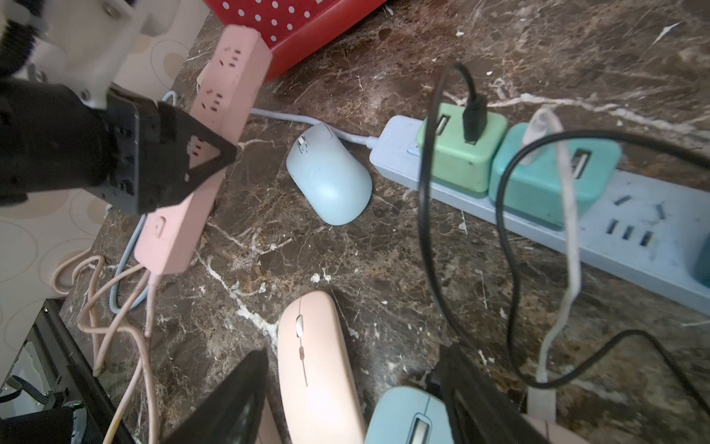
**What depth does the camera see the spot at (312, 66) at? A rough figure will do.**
32 cm

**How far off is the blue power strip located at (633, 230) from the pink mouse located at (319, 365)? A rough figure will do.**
19 cm

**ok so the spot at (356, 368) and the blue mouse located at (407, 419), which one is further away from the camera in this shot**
the spot at (356, 368)

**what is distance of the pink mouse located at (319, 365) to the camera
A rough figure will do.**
18 cm

